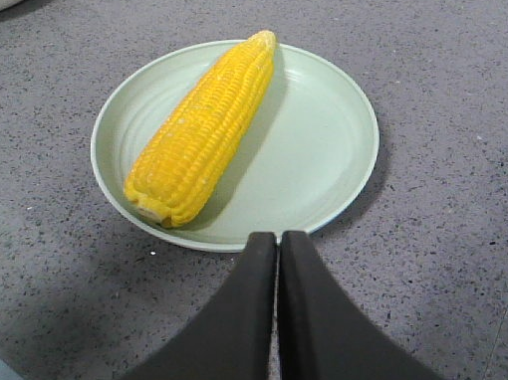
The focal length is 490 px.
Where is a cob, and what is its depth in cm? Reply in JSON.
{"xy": [172, 179], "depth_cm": 28.1}
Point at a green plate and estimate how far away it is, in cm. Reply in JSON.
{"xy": [303, 162], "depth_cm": 32.3}
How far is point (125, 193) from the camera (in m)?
0.290
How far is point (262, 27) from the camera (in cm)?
43.4
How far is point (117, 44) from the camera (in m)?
0.416
